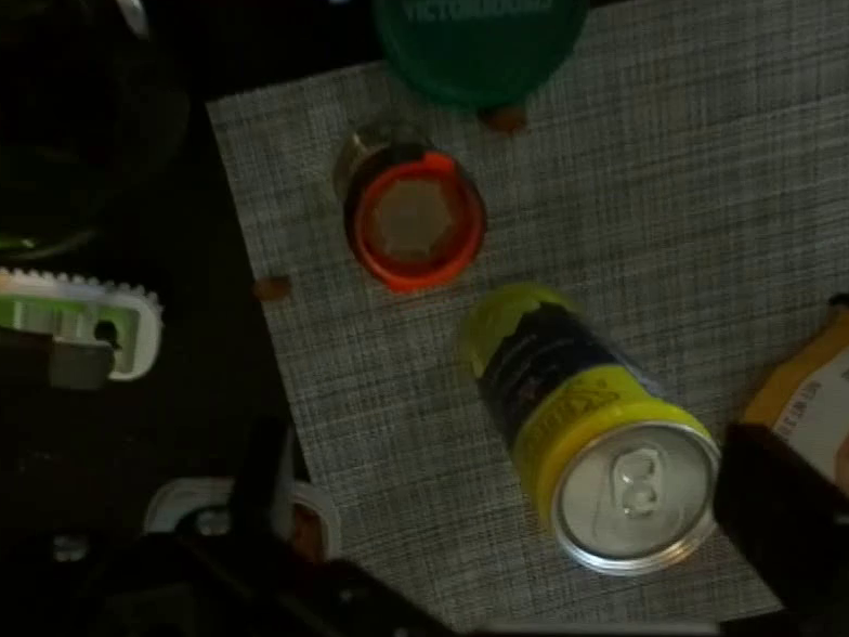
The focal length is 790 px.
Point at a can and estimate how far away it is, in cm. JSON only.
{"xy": [614, 453], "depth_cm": 25.6}
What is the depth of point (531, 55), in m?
0.322
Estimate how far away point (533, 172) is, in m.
0.347
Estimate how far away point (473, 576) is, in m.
0.426
